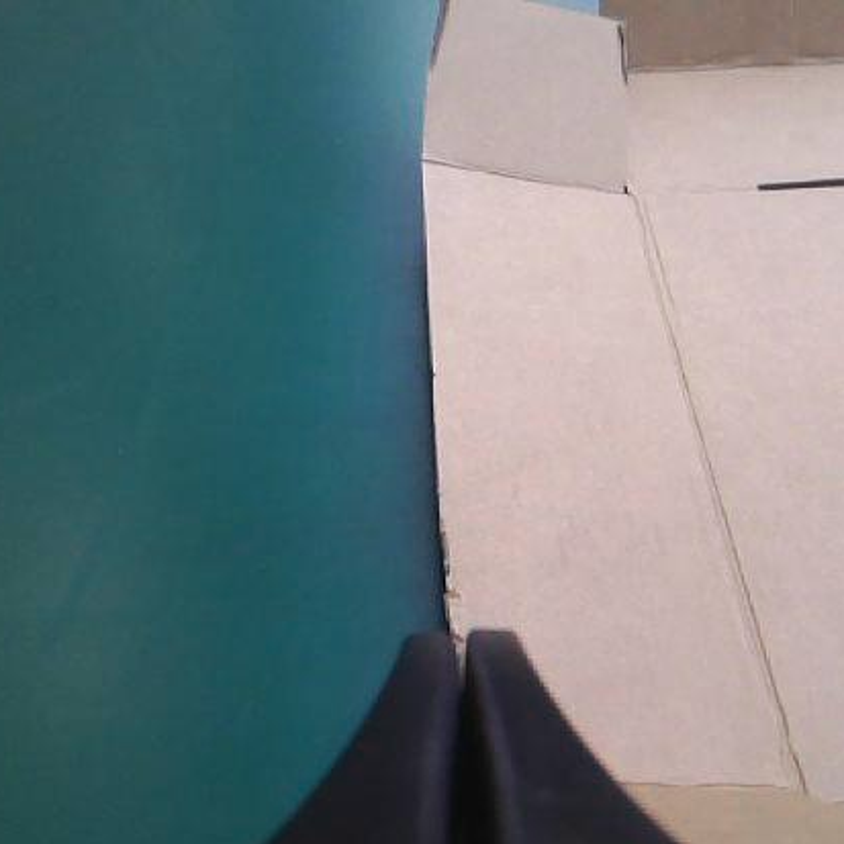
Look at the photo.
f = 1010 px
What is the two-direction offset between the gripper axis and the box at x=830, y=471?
right by 13.6 cm / down by 6.8 cm
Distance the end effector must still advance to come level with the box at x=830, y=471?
23.6 cm
